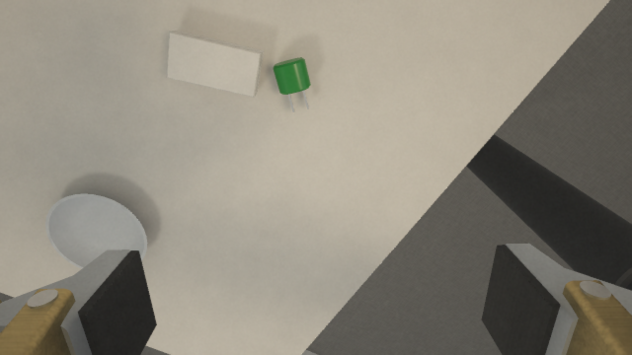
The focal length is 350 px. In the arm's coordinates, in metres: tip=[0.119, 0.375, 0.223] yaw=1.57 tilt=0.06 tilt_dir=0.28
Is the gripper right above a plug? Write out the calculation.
Plug: pixel (292, 78)
Where the gripper would land: (310, 89)
Offset right in the picture ~ -0.014 m
Offset up in the picture ~ 0.013 m
Picture right, in the arm's axes = (cos(yaw), sin(yaw)) = (cos(1.57), sin(1.57)) = (0.001, 1.000)
Picture up, in the arm's axes = (-sin(yaw), cos(yaw)) = (-1.000, 0.001)
Move = offset right * picture right + offset up * picture up = -0.014 * (0.001, 1.000) + 0.013 * (-1.000, 0.001) = (-0.013, -0.014) m
New position = tip + move = (0.119, 0.375) + (-0.013, -0.014) = (0.106, 0.361) m
Distance to move = sqrt((-0.013)**2 + (-0.014)**2) = 0.019 m
Lined up (within 0.02 m)? 0.019 < 0.02, so yes
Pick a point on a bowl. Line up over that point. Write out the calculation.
Bowl: pixel (92, 228)
Where the gripper would land: (310, 89)
Offset right in the picture ~ -0.228 m
Offset up in the picture ~ -0.136 m
Picture right, in the arm's axes = (cos(yaw), sin(yaw)) = (cos(1.57), sin(1.57)) = (0.001, 1.000)
Picture up, in the arm's axes = (-sin(yaw), cos(yaw)) = (-1.000, 0.001)
Move = offset right * picture right + offset up * picture up = -0.228 * (0.001, 1.000) + (-0.136) * (-1.000, 0.001) = (0.136, -0.228) m
New position = tip + move = (0.119, 0.375) + (0.136, -0.228) = (0.255, 0.147) m
Distance to move = sqrt(0.136**2 + (-0.228)**2) = 0.265 m
Lined up already (within 0.02 m)? 0.265 >= 0.02, so no
